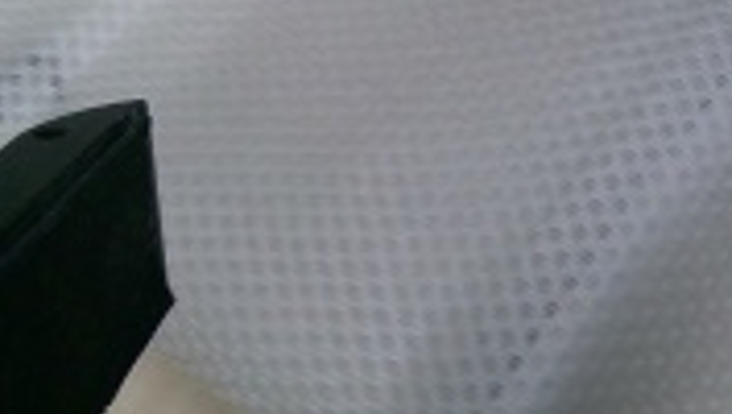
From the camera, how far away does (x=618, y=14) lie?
0.572 ft

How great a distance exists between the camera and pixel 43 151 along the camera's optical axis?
89mm

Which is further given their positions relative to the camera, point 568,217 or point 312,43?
point 312,43

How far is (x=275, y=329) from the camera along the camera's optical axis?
173 millimetres

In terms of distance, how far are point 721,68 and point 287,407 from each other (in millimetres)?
103

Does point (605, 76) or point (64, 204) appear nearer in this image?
point (64, 204)

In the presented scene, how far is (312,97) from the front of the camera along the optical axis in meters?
0.189

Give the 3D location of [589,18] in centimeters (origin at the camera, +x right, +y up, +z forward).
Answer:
(4.6, 3.8, 17.8)

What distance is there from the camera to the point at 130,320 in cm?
9.3

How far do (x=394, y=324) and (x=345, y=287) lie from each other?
1.2 cm

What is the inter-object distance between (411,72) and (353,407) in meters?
0.069

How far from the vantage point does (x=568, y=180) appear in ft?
0.545

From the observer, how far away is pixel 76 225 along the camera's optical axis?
3.28 inches

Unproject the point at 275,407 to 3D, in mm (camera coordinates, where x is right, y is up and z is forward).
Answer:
(-16, -36, 170)

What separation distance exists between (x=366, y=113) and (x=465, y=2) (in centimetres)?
3.3

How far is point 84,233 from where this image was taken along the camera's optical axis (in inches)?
3.32

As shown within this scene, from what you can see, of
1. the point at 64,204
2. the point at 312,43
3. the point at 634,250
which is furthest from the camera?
the point at 312,43

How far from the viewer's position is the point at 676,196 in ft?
0.524

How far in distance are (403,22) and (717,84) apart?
0.220 feet

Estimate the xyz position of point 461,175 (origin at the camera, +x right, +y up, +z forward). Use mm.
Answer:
(19, 6, 174)

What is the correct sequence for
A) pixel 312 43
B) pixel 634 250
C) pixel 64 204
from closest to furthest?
pixel 64 204 → pixel 634 250 → pixel 312 43

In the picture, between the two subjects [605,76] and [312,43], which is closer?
[605,76]
